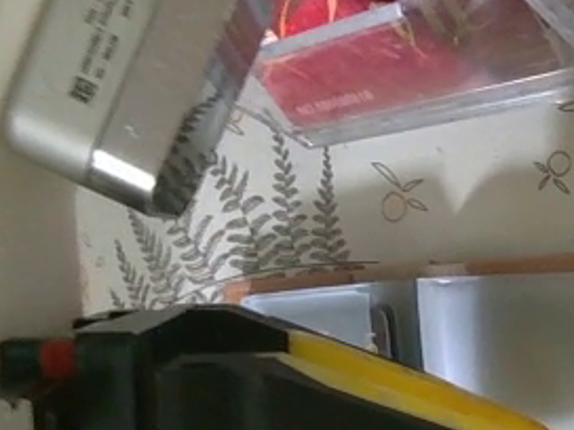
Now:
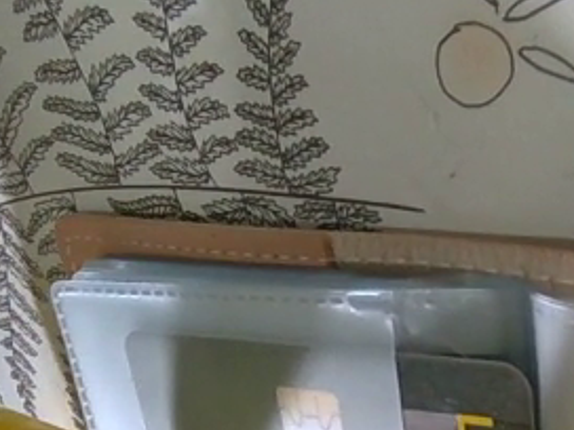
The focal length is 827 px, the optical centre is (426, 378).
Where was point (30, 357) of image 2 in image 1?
hidden
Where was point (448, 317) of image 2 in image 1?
[383, 292]
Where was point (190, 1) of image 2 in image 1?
[295, 192]
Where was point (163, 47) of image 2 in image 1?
[283, 211]
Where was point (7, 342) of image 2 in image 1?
hidden
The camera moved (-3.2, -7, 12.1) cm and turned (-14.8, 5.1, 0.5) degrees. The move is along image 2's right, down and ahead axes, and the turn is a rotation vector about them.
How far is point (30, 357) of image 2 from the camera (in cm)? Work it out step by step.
In image 1: hidden, so can't triangulate
Depth by eye ≈ 15.4 cm
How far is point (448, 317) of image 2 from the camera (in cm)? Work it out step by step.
In image 1: (383, 292)
Lens distortion: small
With the camera's turn undone = (383, 292) rotated by (14.8, -5.1, -0.5) degrees = (301, 64)
Shift in y = 64 − 317 = -253 px
Pixels from centre = 64 − 378 = -314 px
Depth = (focal length × move down − pixels from centre × move ahead) ÷ shift = (827 × (-7) − (-314) × 12.1) ÷ (-253) = (-5789 − (-3799.4)) ÷ (-253) = -1989.6 ÷ (-253) = 7.9 cm
